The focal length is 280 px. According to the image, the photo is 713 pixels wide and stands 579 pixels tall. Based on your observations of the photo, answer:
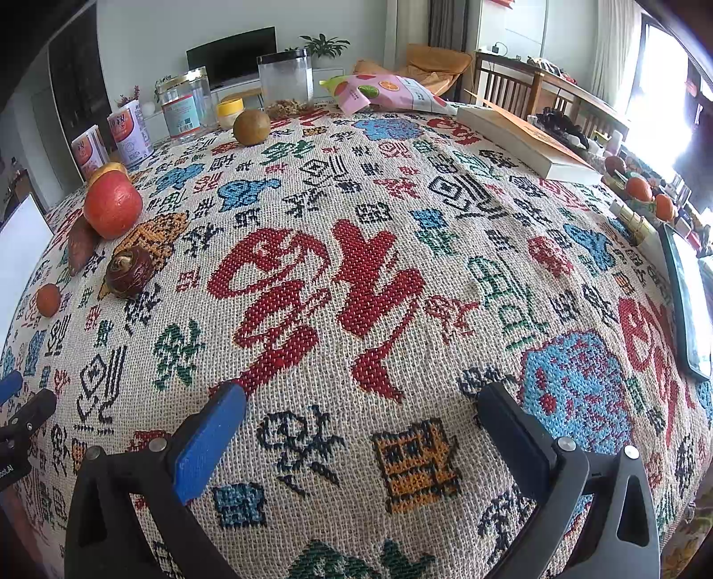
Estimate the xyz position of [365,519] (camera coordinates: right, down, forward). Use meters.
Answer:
(0.002, 0.079, 0.080)

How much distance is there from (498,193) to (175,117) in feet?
1.547

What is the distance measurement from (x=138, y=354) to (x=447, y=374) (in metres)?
0.165

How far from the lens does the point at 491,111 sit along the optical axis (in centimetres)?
30.9

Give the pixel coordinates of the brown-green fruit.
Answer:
[252,128]

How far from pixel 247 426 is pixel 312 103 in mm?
453

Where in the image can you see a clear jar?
(285, 83)

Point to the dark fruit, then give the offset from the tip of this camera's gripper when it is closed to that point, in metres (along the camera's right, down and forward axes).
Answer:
(129, 272), offset (-0.151, -0.059, 0.002)

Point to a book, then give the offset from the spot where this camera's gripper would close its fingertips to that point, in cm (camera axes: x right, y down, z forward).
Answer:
[526, 143], offset (19.7, -23.2, 11.0)

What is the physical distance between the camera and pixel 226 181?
0.221 meters

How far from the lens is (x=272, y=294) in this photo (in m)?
0.141

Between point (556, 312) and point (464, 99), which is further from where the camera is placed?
point (464, 99)

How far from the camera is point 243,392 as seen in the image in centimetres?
10.5

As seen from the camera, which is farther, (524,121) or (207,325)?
(524,121)

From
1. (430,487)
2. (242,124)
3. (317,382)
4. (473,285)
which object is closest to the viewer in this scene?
(430,487)

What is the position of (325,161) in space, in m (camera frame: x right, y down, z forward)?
(-0.033, -0.137, 0.231)

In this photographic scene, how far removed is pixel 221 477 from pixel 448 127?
43.5 cm

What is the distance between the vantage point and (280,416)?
10.4 cm

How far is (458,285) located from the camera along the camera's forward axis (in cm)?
14.5

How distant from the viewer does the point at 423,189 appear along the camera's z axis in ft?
0.655

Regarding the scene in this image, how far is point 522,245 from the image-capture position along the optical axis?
16.5 cm

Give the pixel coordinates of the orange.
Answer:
(48, 301)

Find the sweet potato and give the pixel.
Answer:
[83, 244]
